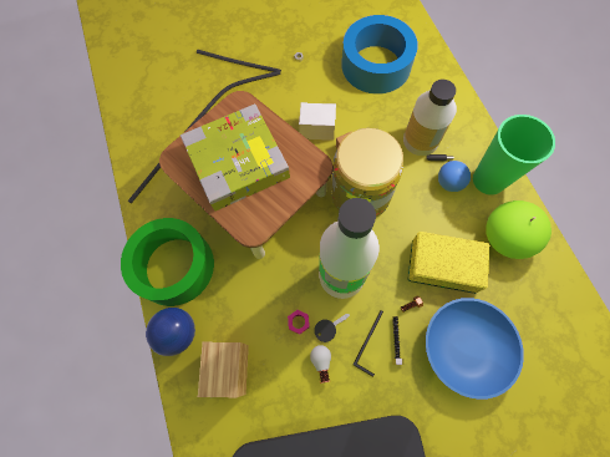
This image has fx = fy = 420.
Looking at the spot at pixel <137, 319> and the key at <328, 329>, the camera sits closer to the key at <328, 329>.
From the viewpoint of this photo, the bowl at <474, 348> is fifty-two centimetres away.
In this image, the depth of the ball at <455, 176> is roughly fifty-five centimetres.
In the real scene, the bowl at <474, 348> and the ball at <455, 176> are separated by twenty-two centimetres, point to point.
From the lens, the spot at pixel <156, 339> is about forty-eight centimetres away.
